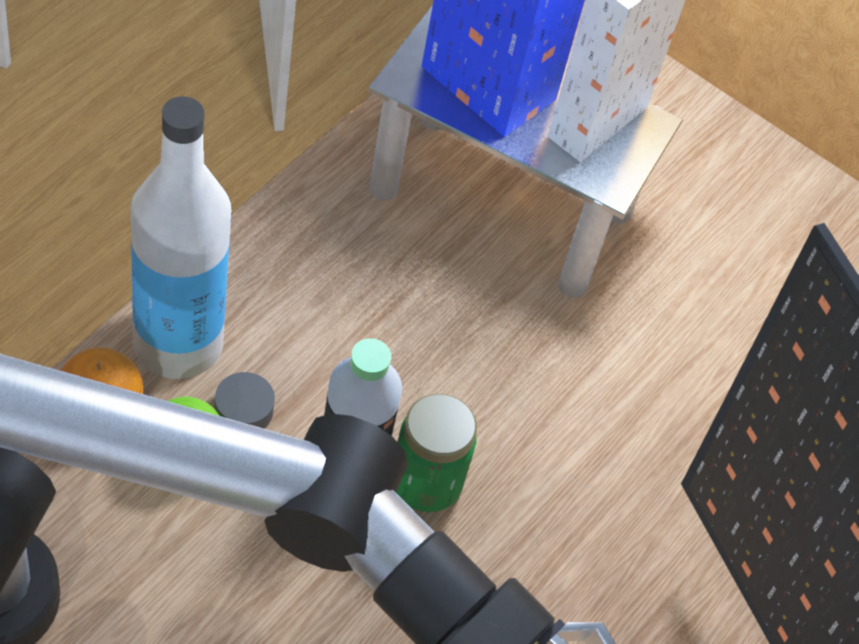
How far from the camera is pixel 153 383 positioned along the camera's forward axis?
58.85 inches

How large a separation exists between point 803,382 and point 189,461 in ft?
1.362

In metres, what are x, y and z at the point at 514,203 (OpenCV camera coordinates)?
(0.079, -0.109, 1.649)

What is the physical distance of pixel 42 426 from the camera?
46.14 inches

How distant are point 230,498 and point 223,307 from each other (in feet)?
0.864

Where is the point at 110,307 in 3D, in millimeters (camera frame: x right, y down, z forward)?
(-453, -21, 2544)

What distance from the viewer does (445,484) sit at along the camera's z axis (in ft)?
4.652

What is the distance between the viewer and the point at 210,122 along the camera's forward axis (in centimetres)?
275.2

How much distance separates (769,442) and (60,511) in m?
0.559

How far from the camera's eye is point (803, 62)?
65.58 inches

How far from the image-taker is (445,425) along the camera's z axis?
1396 mm

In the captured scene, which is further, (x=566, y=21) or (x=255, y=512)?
(x=566, y=21)

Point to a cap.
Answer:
(245, 399)

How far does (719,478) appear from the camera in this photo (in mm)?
1345

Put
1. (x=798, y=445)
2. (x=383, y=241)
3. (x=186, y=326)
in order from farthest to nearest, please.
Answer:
1. (x=383, y=241)
2. (x=186, y=326)
3. (x=798, y=445)

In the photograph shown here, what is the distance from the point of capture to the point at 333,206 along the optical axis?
1.620m

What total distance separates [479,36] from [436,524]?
0.398 metres

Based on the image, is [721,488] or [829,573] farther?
[721,488]
